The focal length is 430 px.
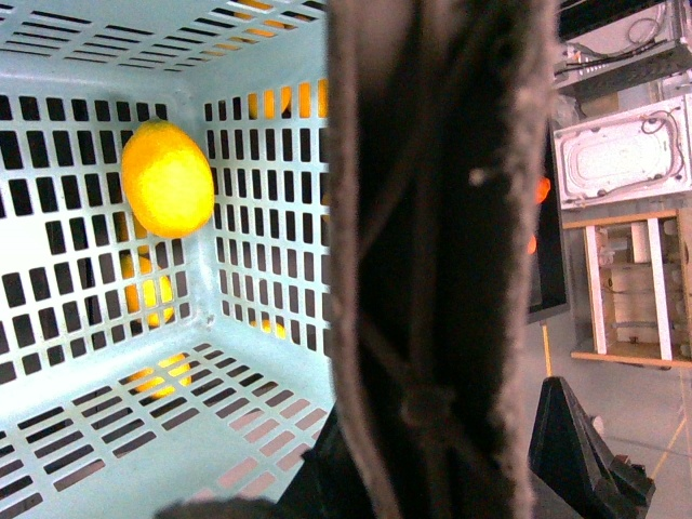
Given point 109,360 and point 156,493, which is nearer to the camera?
point 156,493

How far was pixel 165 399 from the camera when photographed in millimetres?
292

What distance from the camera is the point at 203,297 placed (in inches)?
14.10

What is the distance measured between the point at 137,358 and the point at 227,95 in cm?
20.4

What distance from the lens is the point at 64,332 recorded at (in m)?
0.285

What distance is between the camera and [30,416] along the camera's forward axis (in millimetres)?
274

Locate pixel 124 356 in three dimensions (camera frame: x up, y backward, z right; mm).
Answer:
(-67, -317, -163)

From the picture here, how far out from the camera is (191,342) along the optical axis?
0.352 meters

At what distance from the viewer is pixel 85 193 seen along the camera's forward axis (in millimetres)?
280

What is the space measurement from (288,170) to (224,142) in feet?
0.208

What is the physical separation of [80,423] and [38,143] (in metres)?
0.175

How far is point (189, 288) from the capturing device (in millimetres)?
350

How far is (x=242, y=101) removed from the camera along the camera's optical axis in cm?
29.0

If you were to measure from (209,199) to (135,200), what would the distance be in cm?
4.5

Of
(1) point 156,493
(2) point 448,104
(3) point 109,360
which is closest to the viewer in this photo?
(2) point 448,104

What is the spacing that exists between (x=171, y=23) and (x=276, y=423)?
0.755 feet

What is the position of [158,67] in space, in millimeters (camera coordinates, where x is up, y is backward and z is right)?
(133, -288, -126)

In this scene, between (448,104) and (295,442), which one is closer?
(448,104)

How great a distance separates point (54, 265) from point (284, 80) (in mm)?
189

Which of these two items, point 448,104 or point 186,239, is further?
point 186,239

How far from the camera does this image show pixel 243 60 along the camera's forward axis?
10.87 inches

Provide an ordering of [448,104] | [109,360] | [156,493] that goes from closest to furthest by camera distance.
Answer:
[448,104] < [156,493] < [109,360]

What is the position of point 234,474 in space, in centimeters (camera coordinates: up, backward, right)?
(-11.3, -23.3, -6.1)
